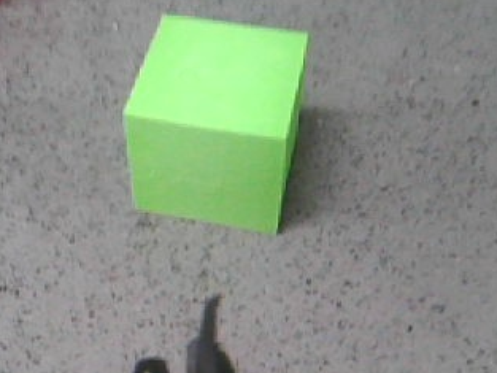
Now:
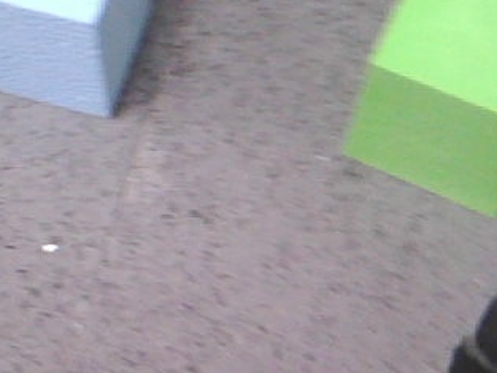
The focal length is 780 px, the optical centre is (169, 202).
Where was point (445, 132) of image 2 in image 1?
[201, 161]
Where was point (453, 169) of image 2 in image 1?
[222, 195]
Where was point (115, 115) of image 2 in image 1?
out of view
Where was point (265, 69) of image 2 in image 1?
[56, 153]
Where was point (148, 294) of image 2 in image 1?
out of view
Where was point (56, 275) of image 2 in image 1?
out of view
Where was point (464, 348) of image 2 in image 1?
on the gripper
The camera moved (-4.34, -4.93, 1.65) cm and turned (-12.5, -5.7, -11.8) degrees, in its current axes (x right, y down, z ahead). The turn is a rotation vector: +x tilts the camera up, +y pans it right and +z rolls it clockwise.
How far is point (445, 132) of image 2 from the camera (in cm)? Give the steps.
Match in image 1: (201, 161)
Lens distortion: small
Corrected for the turn = (201, 161) rotated by (12.5, 5.7, 11.8) degrees = (308, 2)
Parallax in x = 308 - 445 = -137 px
Pixels from centre = 308 - 169 = 139 px
Depth = (focal length · move right - pixels from centre · move ahead) / parallax = (780 · (-4.34) - 139 · 1.65) / (-137) = (-3385.2 - 229.35) / (-137) = -3614.55 / (-137) = 26.4 cm
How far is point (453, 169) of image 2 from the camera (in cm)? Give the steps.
Match in image 1: (222, 195)
Lens distortion: small
Corrected for the turn = (222, 195) rotated by (12.5, 5.7, 11.8) degrees = (321, 41)
Parallax in x = 321 - 453 = -132 px
Pixels from centre = 321 - 169 = 152 px
Depth = (focal length · move right - pixels from centre · move ahead) / parallax = (780 · (-4.34) - 152 · 1.65) / (-132) = (-3385.2 - 250.8) / (-132) = -3636 / (-132) = 27.5 cm
